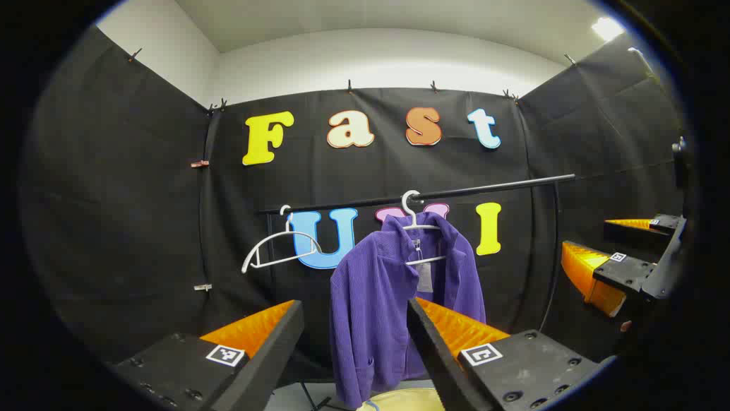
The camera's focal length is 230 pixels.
Prompt: Estimate how far from the lens the point at column 507, row 328 is. Roughly is fine.
Response: 1.01 metres.

Prompt: What is the depth value of the point at column 303, row 59? Roughly is fine.
Response: 1.44 metres.

Prompt: From where this photo was taken, how far away is the point at column 378, row 80? Roughly is fine.
Response: 1.19 metres.

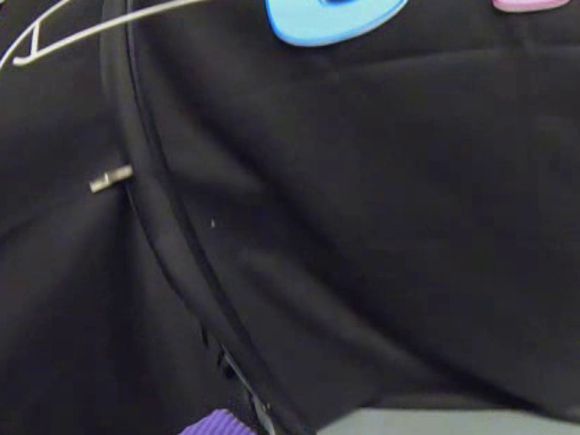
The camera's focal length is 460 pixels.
Prompt: Estimate how far from the lens the point at column 197, row 118 is. Roughly is fine.
Response: 0.96 metres.

Prompt: What is the depth value of the point at column 496, row 71? Roughly is fine.
Response: 0.57 metres.

Prompt: From where this photo was taken, how far away is the point at column 182, row 82? Roughly is fine.
Response: 0.94 metres.

